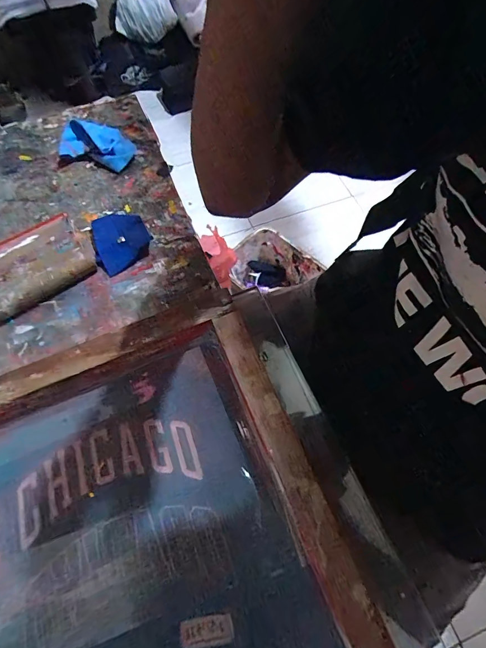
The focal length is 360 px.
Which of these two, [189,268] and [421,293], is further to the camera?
[189,268]

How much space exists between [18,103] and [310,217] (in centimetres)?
143.9

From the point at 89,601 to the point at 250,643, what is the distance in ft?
0.427

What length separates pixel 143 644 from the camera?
0.287 m

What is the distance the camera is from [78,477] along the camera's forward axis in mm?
338

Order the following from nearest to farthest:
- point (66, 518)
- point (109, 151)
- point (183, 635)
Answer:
point (183, 635) < point (66, 518) < point (109, 151)

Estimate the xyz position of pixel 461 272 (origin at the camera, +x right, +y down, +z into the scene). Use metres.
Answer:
(0.148, -0.036, 0.248)

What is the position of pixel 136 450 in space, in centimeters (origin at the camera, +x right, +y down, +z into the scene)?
(-10.0, 11.7, 34.7)

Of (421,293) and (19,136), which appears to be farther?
(19,136)

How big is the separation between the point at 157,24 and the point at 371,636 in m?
1.881

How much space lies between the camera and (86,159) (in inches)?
20.27

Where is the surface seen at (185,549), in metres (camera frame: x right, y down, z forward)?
(-0.048, 0.188, 0.315)

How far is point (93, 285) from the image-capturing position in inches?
16.76

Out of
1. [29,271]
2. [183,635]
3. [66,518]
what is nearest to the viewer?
[183,635]

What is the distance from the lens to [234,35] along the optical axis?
188mm

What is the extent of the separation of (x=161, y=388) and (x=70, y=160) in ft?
1.228

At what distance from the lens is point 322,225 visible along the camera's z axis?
2.517 feet

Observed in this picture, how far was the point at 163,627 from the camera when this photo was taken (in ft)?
0.958

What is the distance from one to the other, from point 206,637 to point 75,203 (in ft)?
1.594

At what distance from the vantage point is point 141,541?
318mm

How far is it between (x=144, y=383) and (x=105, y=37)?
6.527ft

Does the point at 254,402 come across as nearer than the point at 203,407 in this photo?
Yes

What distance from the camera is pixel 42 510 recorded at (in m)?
0.327
